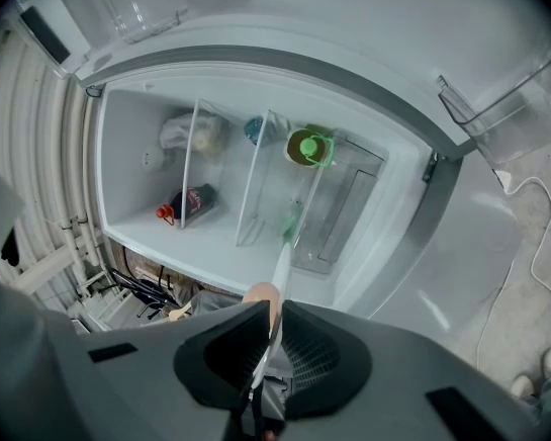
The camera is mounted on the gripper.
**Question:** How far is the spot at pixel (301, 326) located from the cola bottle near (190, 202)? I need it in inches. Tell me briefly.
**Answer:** approx 21.1 inches

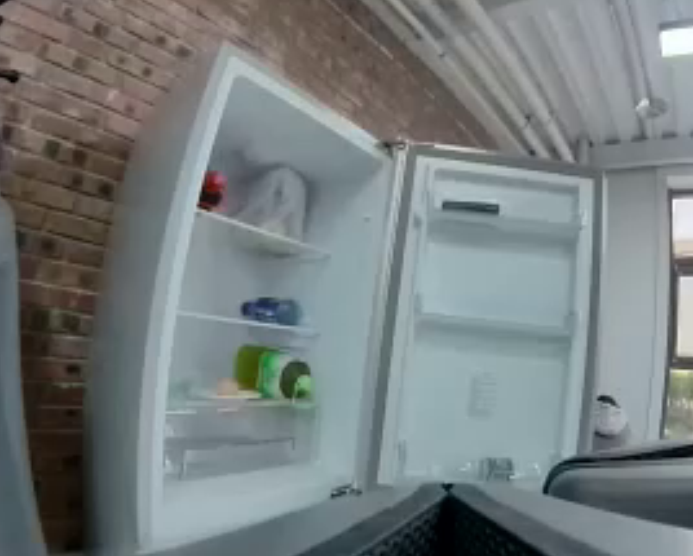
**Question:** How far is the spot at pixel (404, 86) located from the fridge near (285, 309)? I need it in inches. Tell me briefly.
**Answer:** approx 55.1 inches

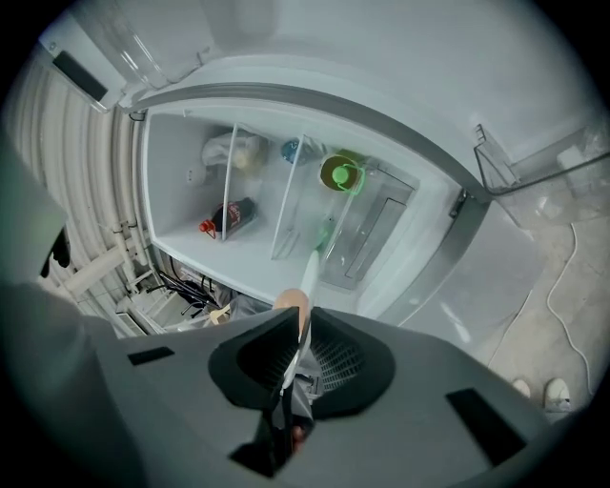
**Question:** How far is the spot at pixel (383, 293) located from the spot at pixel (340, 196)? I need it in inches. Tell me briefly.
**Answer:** approx 16.7 inches

